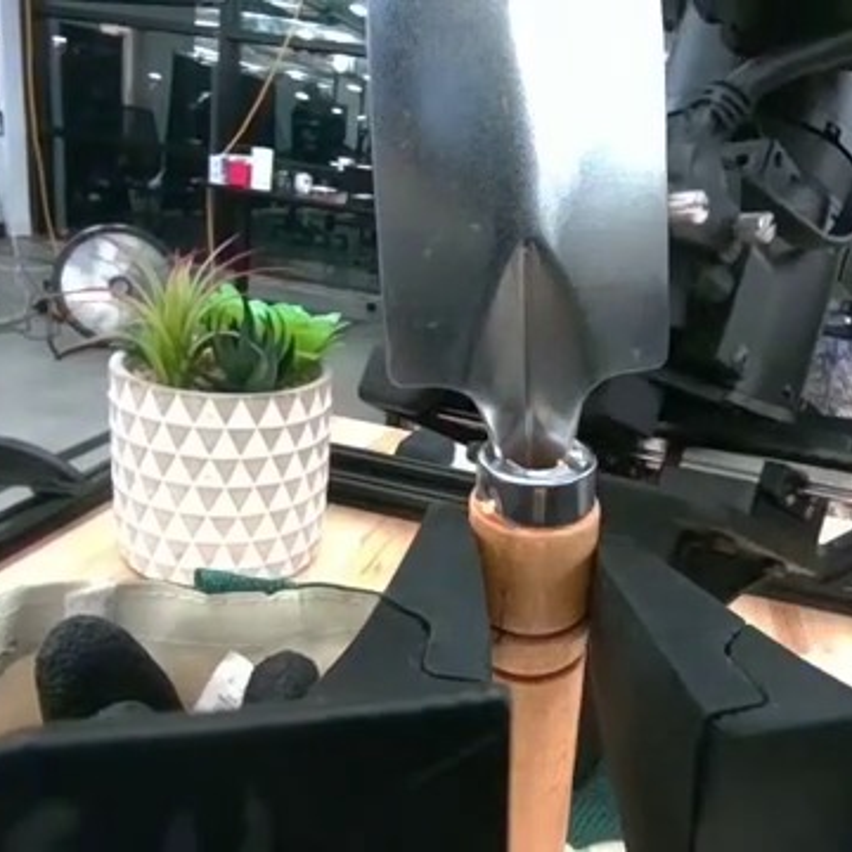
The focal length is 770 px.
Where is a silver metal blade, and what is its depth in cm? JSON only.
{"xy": [514, 81], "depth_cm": 8.5}
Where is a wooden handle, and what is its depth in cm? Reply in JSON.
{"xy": [536, 559], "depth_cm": 9.2}
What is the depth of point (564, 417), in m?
0.092
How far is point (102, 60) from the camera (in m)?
4.157
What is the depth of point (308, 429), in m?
0.461
